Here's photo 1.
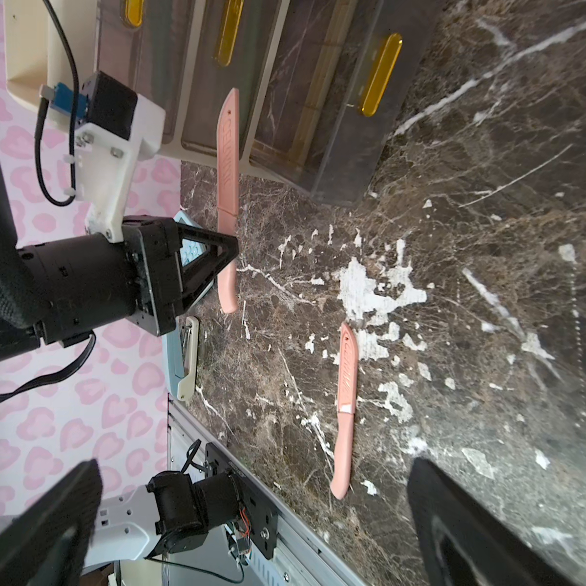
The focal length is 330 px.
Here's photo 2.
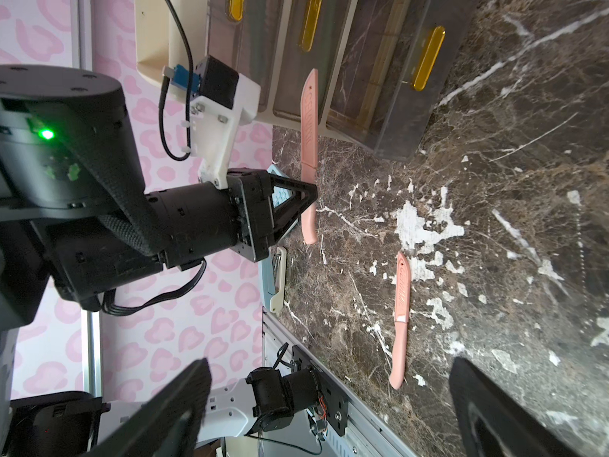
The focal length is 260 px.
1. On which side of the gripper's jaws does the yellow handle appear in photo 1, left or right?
Right
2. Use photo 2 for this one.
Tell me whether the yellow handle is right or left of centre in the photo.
Right
